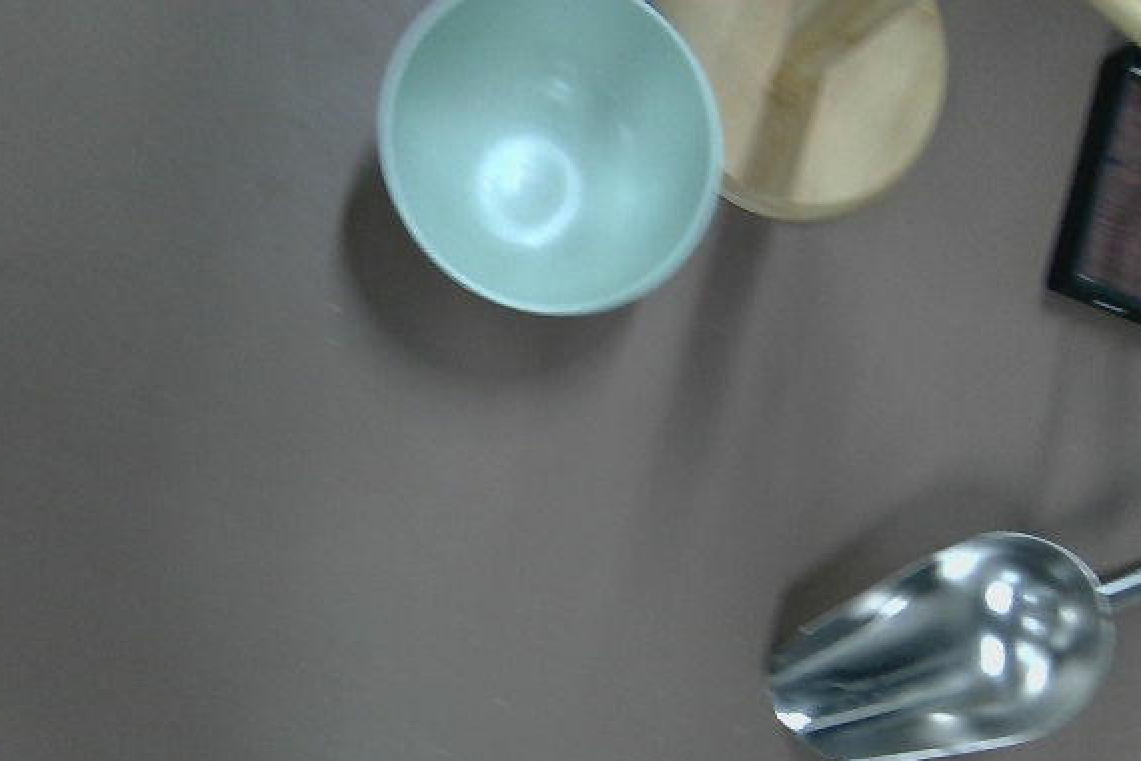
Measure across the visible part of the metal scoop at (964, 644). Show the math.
Real span ≈ 15.5 cm
Edge pixels: (768, 677), (1112, 620)
Apparent span = √((1112 - 768)² + (677 - 620)²) = 349 px
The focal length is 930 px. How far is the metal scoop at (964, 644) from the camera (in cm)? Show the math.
Depth = focal length · real span / apparent span = 930 · 15.5 / 349 = 41.3 cm
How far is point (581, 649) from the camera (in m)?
0.42
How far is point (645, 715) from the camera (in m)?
0.42
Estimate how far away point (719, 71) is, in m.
0.42
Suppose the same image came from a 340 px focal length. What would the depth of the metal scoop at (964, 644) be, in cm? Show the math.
Depth = focal length · real span / apparent span = 340 · 15.5 / 349 = 15.1 cm
